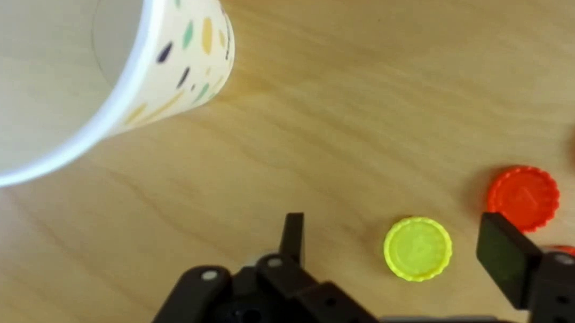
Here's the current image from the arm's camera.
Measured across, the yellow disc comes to 0.032 metres.
